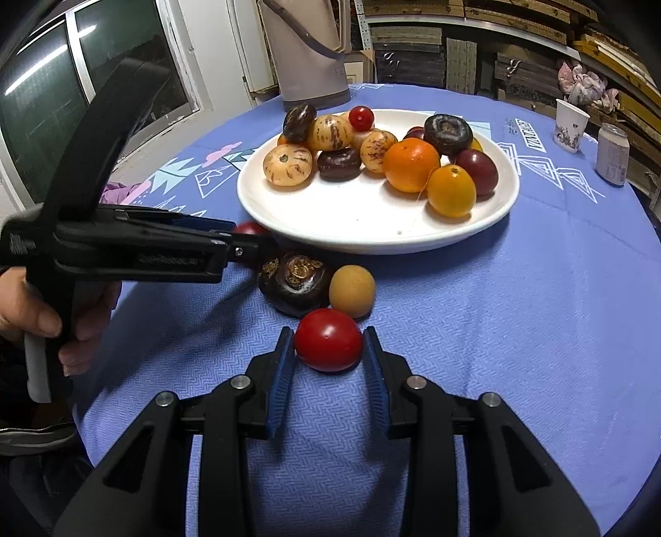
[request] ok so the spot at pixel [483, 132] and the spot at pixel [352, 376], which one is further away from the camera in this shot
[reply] The spot at pixel [483, 132] is the farther one.
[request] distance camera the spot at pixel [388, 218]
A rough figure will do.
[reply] About 182 mm from the camera.
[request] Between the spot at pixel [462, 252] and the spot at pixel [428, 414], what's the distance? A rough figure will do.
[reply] The distance is about 128 mm.
